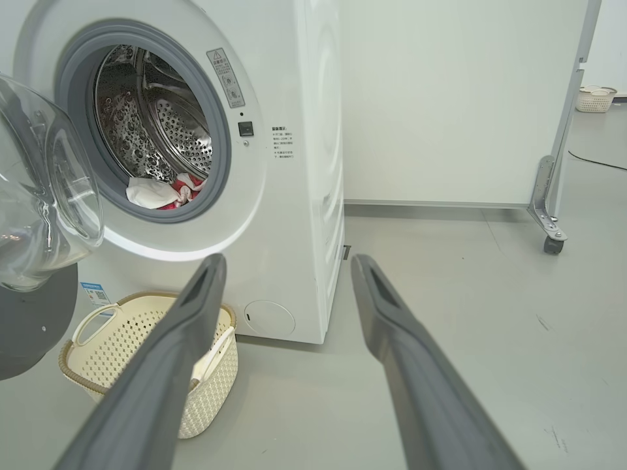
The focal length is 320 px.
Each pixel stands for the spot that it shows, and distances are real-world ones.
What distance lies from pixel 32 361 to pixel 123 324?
1.017ft

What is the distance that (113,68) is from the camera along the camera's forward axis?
532mm

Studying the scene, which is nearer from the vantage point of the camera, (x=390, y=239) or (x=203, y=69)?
(x=203, y=69)

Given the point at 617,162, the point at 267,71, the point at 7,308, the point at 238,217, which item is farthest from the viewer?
the point at 617,162

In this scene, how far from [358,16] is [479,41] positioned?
0.29m

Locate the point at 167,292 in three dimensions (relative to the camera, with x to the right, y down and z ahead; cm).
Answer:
(-30.3, 11.8, 62.7)

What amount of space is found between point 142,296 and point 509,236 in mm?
1025

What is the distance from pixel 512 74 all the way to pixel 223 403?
100.0 centimetres

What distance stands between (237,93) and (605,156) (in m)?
1.79

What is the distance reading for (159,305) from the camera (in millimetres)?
638

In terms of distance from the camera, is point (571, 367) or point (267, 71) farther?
point (571, 367)

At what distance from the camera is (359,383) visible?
590mm

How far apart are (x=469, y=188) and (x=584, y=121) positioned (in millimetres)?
1634

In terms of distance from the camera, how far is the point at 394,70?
0.89 m

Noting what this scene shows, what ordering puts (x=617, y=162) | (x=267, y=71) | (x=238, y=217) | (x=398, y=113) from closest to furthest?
(x=267, y=71) → (x=238, y=217) → (x=398, y=113) → (x=617, y=162)

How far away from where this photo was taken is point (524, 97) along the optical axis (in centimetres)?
87.4

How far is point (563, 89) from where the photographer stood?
2.785ft

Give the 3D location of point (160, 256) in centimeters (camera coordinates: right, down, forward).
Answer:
(-29.8, 4.1, 59.4)

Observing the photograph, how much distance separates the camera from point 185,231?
57.5cm

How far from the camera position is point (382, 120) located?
0.96m

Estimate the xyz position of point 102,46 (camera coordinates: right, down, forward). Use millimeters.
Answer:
(-313, -282, 453)

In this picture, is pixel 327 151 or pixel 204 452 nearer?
pixel 204 452

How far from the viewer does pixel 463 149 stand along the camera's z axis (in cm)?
96.6
